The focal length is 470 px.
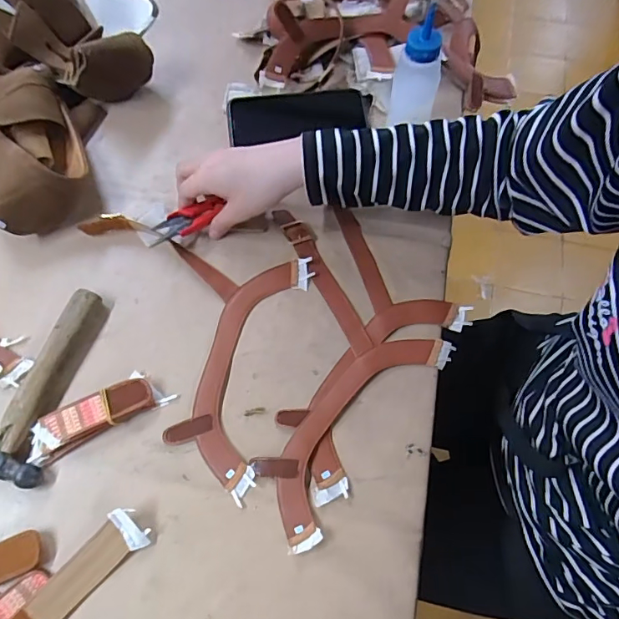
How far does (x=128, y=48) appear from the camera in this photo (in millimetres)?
561

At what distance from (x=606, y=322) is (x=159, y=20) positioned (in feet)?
2.113

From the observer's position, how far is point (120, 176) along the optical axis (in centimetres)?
55.2

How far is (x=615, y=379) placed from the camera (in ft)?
1.013

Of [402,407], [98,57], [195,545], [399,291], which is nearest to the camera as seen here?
[195,545]

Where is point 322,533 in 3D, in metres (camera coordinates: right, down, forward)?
(0.012, 0.191, 0.381)

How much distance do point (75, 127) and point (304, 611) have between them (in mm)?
566

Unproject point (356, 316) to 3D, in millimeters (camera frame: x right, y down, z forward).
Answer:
(47, 10, 475)

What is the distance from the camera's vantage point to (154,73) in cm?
61.4

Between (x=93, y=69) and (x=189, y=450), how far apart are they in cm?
41.9

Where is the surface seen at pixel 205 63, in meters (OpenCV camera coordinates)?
(-0.130, -0.303, 0.642)

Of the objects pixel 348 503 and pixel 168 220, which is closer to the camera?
pixel 348 503

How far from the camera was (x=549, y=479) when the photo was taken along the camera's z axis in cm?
44.4

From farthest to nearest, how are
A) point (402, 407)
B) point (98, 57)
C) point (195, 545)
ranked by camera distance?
point (98, 57), point (402, 407), point (195, 545)

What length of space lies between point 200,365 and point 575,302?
47.27 inches

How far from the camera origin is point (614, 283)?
1.022 feet

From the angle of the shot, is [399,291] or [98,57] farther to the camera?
[98,57]

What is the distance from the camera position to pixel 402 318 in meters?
0.475

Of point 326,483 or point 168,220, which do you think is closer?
point 326,483

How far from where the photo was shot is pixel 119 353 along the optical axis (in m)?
0.457

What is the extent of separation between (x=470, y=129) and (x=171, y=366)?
34.8cm

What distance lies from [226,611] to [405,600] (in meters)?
0.148

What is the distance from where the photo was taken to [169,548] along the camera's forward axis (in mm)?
380
